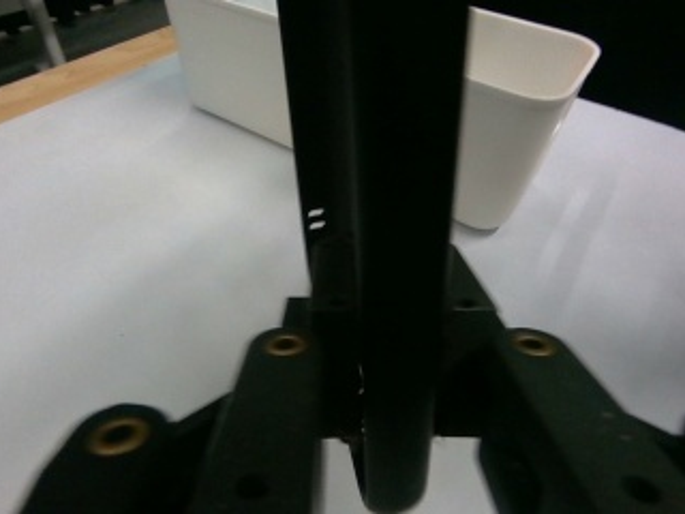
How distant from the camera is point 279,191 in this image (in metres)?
0.309

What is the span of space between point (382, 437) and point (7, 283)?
25.0cm

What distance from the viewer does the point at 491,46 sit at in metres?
0.303

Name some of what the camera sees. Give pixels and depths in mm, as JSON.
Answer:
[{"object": "case", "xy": [409, 215], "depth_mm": 53}, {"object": "bin", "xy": [514, 118], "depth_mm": 230}]

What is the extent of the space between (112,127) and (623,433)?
0.380 metres

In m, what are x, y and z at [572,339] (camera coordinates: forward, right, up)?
(0.241, 0.119, -0.043)

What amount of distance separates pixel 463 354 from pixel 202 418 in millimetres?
43

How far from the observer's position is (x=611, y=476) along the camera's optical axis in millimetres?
50

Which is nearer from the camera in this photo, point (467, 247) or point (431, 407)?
point (431, 407)

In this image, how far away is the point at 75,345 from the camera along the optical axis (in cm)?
21.9

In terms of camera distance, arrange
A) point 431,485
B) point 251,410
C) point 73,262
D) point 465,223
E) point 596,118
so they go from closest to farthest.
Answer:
point 251,410, point 431,485, point 73,262, point 465,223, point 596,118

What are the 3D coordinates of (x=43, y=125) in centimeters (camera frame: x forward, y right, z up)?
(34.7, -22.5, 9.9)

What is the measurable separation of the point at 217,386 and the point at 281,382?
0.513ft

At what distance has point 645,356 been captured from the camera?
23.6cm

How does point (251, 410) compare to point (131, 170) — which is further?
point (131, 170)

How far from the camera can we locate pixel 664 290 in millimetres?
268

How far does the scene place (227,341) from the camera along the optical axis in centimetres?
22.7

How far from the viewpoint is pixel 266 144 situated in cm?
34.5
